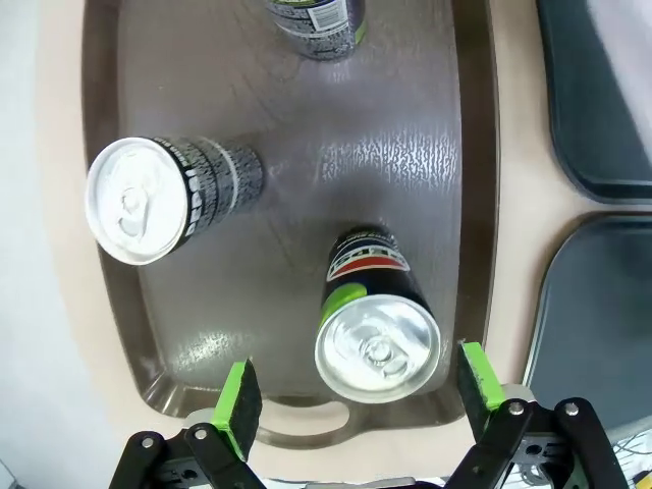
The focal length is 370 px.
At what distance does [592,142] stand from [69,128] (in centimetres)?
41.6

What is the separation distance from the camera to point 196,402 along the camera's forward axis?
0.993ft

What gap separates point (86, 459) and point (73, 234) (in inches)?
13.62

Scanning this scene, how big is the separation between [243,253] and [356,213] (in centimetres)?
8.6

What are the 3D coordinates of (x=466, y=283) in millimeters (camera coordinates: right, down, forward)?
(97, 15, 258)

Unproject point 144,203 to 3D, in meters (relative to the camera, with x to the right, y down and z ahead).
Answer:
(-0.075, -0.024, 0.132)

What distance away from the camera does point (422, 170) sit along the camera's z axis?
23.6cm

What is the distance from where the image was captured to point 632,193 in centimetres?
22.8

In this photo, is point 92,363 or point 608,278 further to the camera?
point 92,363

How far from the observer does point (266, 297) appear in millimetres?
273

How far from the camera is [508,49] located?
0.675 ft

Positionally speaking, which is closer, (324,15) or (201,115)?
(324,15)

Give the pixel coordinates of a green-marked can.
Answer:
[376,341]

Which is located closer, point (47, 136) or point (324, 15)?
point (324, 15)

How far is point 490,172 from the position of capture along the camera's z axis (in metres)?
0.21

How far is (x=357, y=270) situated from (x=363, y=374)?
0.155ft

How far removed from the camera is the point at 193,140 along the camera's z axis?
0.16 meters

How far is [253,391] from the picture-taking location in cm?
12.7
